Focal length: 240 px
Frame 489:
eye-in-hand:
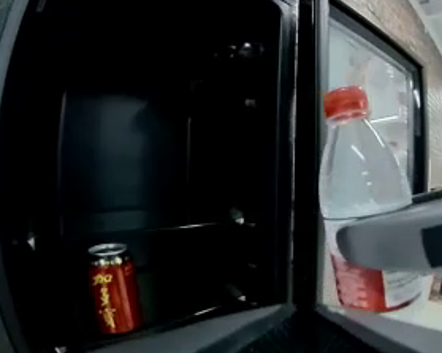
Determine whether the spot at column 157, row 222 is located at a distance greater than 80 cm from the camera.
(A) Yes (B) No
(B) No
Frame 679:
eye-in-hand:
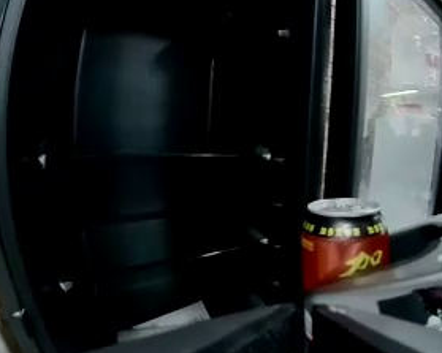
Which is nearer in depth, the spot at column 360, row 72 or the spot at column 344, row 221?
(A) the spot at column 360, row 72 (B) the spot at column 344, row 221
(B) the spot at column 344, row 221
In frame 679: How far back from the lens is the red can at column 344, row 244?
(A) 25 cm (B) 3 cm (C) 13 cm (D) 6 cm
(C) 13 cm
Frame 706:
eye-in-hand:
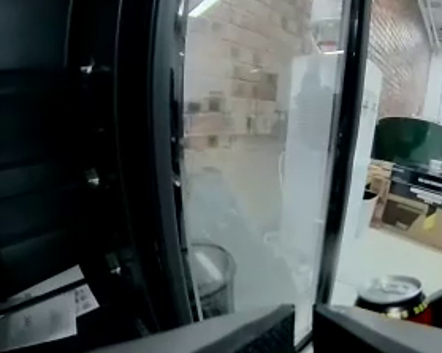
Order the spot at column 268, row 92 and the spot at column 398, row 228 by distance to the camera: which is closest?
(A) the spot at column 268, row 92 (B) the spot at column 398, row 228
(A) the spot at column 268, row 92
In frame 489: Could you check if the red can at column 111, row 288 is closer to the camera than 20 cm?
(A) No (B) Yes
(A) No
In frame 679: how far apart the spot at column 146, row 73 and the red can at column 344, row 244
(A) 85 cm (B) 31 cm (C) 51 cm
(C) 51 cm
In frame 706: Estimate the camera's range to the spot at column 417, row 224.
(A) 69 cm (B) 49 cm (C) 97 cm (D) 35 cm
(C) 97 cm
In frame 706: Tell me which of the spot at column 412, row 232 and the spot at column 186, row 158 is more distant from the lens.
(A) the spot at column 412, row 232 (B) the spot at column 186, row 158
(A) the spot at column 412, row 232
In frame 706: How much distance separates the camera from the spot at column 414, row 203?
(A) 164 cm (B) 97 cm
(B) 97 cm
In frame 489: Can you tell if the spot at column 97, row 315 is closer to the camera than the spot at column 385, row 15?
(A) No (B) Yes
(B) Yes
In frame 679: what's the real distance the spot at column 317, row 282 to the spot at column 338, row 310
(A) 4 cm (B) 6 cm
(B) 6 cm
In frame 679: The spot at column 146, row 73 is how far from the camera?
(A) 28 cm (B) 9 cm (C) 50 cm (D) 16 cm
(C) 50 cm
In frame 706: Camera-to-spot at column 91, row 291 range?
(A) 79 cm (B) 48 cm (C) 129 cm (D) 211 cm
(B) 48 cm
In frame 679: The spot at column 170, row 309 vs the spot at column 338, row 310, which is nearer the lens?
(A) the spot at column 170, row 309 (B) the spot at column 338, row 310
(B) the spot at column 338, row 310
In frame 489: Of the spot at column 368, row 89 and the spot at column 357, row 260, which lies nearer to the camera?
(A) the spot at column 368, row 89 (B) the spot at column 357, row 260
(B) the spot at column 357, row 260
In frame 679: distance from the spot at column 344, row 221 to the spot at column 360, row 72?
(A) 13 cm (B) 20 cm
(B) 20 cm
